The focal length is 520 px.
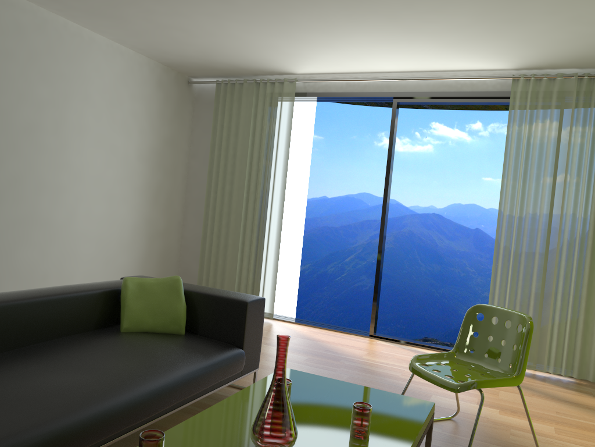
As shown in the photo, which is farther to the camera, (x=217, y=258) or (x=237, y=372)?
(x=217, y=258)

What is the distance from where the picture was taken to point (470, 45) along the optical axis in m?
4.09

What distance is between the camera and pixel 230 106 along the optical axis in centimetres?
580

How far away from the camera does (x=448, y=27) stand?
12.3 feet

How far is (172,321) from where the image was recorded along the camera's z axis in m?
3.12

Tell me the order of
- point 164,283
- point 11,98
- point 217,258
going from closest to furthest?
point 164,283 → point 11,98 → point 217,258

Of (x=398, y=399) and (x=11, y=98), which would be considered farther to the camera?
(x=11, y=98)

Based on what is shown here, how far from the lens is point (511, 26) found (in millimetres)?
3630

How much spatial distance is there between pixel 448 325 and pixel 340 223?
10.3ft

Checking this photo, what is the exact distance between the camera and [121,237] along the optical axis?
17.3ft

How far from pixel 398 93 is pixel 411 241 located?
6420 millimetres

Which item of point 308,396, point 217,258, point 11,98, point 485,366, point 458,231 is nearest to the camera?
point 308,396

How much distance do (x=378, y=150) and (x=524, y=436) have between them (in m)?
8.77

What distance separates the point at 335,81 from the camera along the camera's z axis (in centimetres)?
528

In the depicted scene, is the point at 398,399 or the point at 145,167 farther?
the point at 145,167

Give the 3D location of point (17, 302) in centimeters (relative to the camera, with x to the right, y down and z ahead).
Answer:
(-139, 39, 256)

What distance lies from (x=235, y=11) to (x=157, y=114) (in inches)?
81.2

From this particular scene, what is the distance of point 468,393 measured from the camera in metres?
3.74

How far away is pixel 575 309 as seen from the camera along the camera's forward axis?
14.3 feet

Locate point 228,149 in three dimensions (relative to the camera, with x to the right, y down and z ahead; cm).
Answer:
(-78, -83, 582)

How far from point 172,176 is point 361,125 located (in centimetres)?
636

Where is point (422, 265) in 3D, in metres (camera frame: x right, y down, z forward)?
(2.68, 0.89, 11.08)

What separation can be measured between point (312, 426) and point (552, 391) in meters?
2.79
